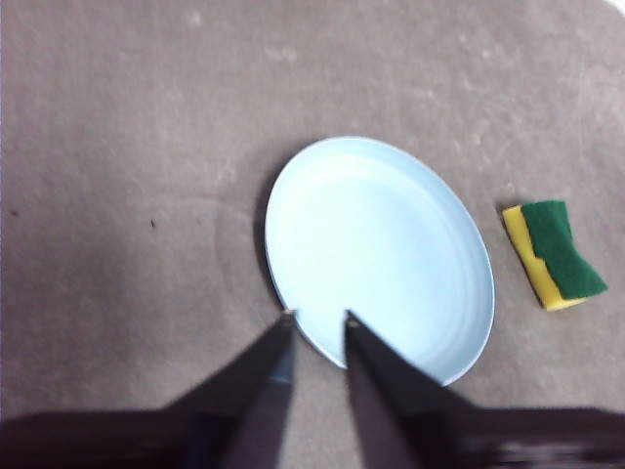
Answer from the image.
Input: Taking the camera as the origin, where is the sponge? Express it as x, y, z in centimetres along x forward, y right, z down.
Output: [39.2, 21.4, 3.8]
